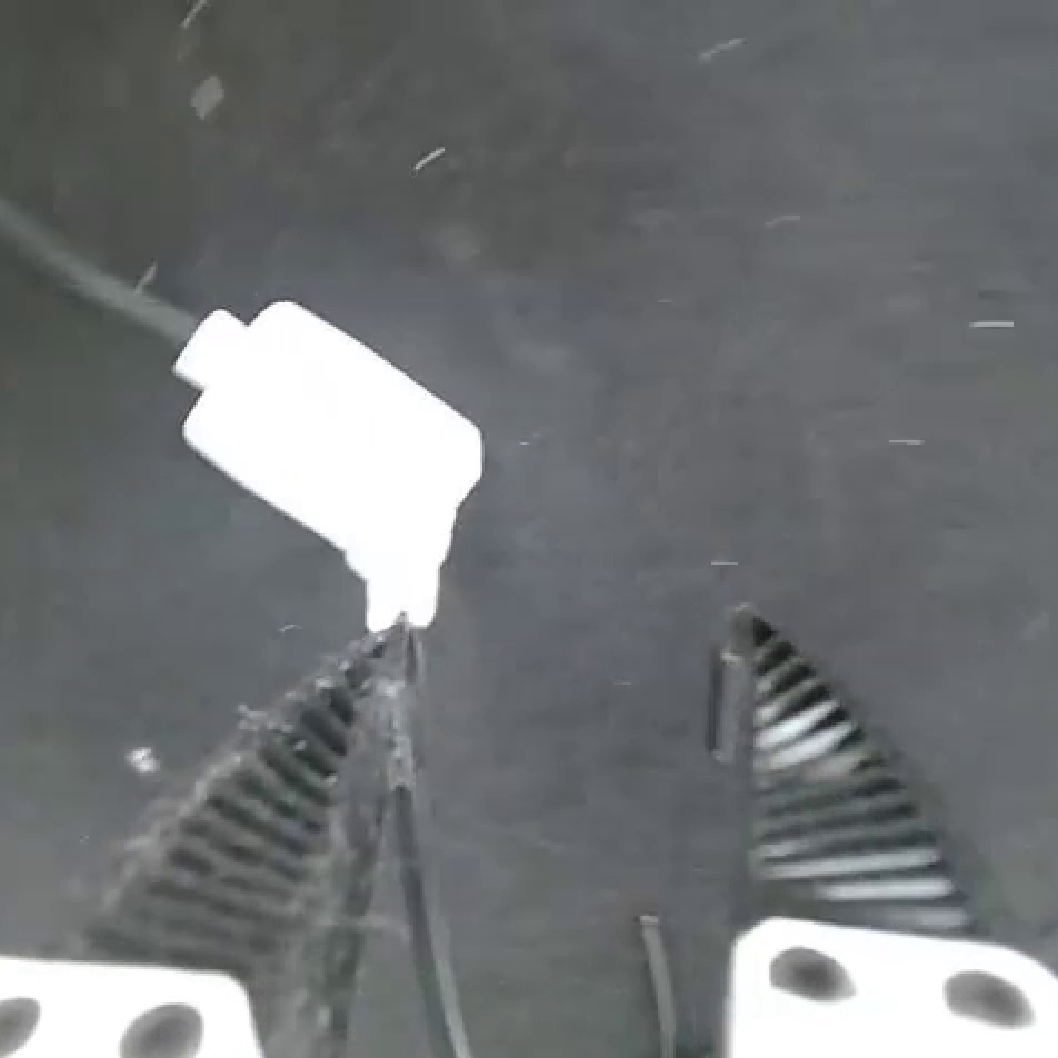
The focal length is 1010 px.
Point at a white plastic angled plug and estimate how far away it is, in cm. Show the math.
Position in the image: (305, 416)
Edges: (277, 508), (410, 380)
Size in pixels = √((410 - 277)² + (508 - 380)²) = 185 px
Actual size ≈ 3.6 cm
Depth = focal length · actual size / size in pixels = 1010 · 3.6 / 185 = 19.7 cm
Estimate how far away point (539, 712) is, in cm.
23.9
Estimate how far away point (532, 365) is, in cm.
20.3
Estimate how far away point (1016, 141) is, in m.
0.188
